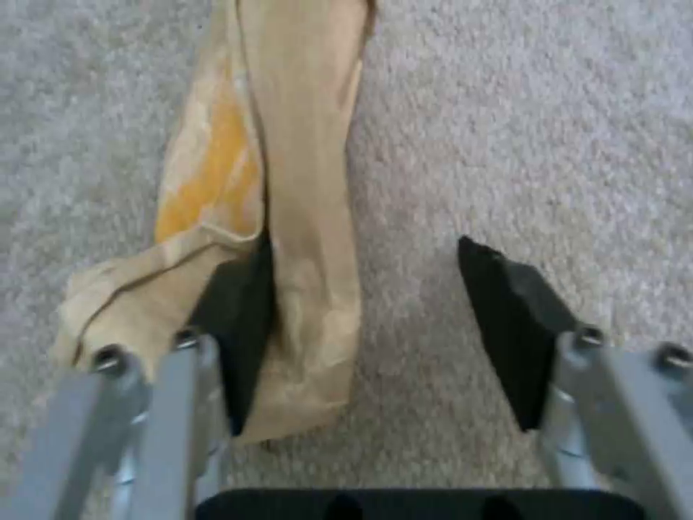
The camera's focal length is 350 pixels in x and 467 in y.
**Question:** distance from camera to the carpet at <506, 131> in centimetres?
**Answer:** 14.0

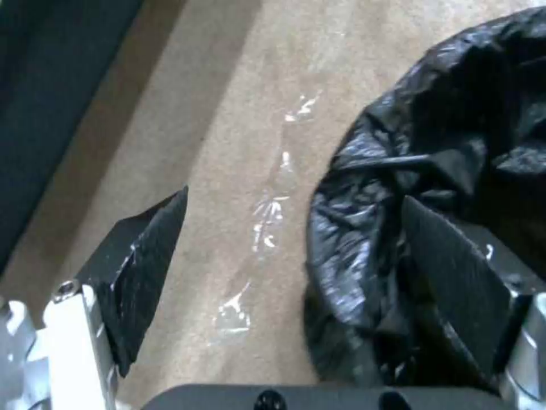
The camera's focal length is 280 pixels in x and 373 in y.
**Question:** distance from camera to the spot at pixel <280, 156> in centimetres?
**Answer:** 45.5

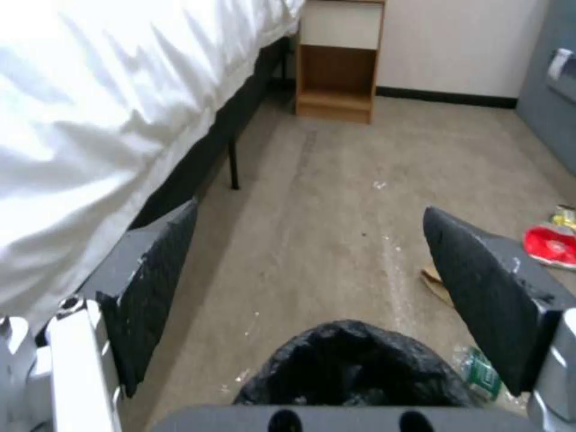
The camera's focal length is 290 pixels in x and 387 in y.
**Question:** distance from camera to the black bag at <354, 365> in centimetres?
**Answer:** 33.3

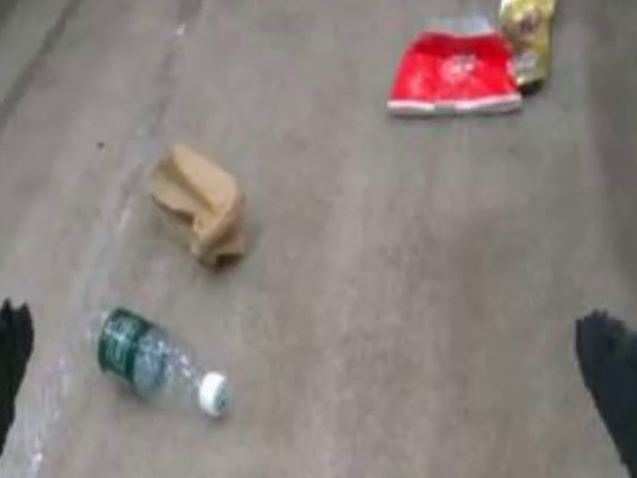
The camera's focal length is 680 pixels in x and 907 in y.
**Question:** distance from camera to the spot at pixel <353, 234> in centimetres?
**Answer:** 81.9

